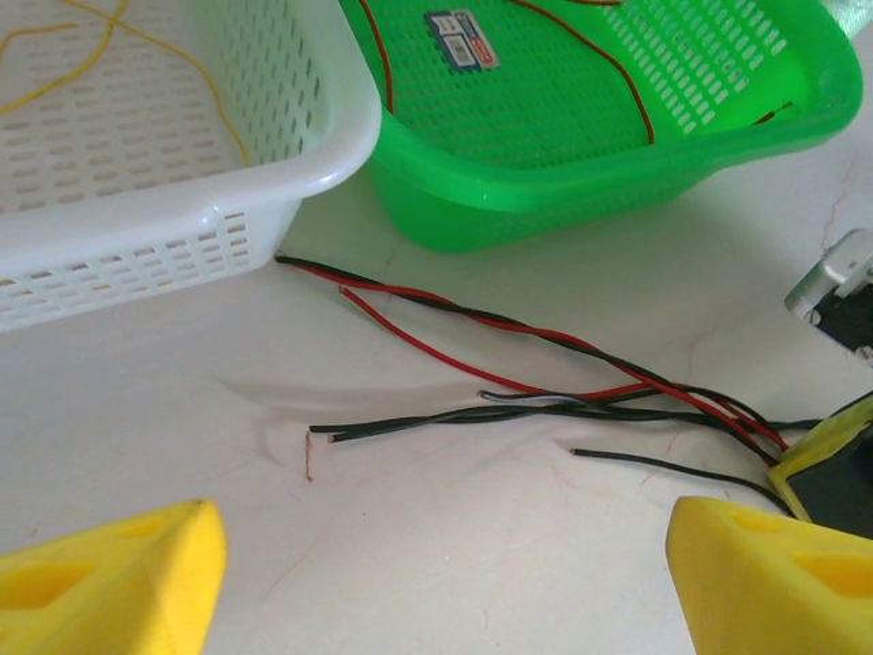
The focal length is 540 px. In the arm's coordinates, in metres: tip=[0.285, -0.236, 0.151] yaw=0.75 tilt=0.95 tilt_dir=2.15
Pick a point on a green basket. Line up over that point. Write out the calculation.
Green basket: at (525, 146)
Going straight down, the gripper lands at: (369, 572)
Offset right in the picture ≈ 0.081 m
Offset up in the picture ≈ 0.232 m
Picture right, in the arm's axes = (cos(yaw), sin(yaw)) = (cos(0.75), sin(0.75)) = (0.732, 0.682)
Picture up, in the arm's axes = (-sin(yaw), cos(yaw)) = (-0.682, 0.732)
Move = offset right * picture right + offset up * picture up = 0.081 * (0.732, 0.682) + 0.232 * (-0.682, 0.732) = (-0.099, 0.225) m
Goal = tip + move = (0.285, -0.236) + (-0.099, 0.225) = (0.186, -0.011) m
Length of the move = sqrt((-0.099)^2 + 0.225^2) = 0.246 m
Lined up already (within 0.02 m)? 0.246 >= 0.02, so no
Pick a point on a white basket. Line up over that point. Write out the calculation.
White basket: at (131, 198)
Going straight down, the gripper lands at: (369, 572)
Offset right in the picture ≈ -0.079 m
Offset up in the picture ≈ 0.084 m
Picture right, in the arm's axes = (cos(yaw), sin(yaw)) = (cos(0.75), sin(0.75)) = (0.732, 0.682)
Picture up, in the arm's axes = (-sin(yaw), cos(yaw)) = (-0.682, 0.732)
Move = offset right * picture right + offset up * picture up = -0.079 * (0.732, 0.682) + 0.084 * (-0.682, 0.732) = (-0.115, 0.008) m
Goal = tip + move = (0.285, -0.236) + (-0.115, 0.008) = (0.170, -0.228) m
Length of the move = sqrt((-0.115)^2 + 0.008^2) = 0.115 m
Lined up already (within 0.02 m)? 0.115 >= 0.02, so no
